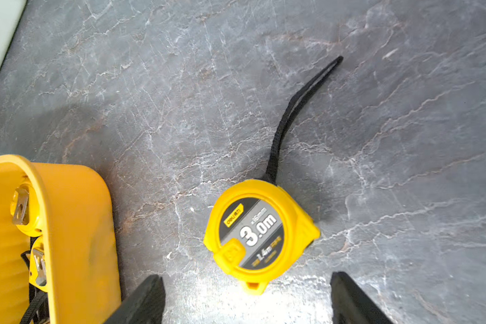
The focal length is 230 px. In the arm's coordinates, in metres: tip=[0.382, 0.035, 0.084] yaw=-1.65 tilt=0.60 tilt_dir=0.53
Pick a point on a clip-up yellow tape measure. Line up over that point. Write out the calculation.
Clip-up yellow tape measure: pixel (260, 233)
Going straight down, the gripper lands at: (273, 255)
Offset right in the picture ≈ -0.008 m
Offset up in the picture ≈ 0.011 m
Picture right, in the arm's axes = (cos(yaw), sin(yaw)) = (cos(-1.65), sin(-1.65)) = (-0.079, -0.997)
Picture up, in the arm's axes = (-sin(yaw), cos(yaw)) = (0.997, -0.079)
Move = offset right × picture right + offset up × picture up = -0.008 × (-0.079, -0.997) + 0.011 × (0.997, -0.079) = (0.012, 0.007) m
Goal = tip + move = (0.382, 0.035) + (0.012, 0.007) = (0.394, 0.042) m
Distance to move = √(0.012² + 0.007²) = 0.014 m
Lined up before the move (within 0.02 m)? 0.014 < 0.02, so yes
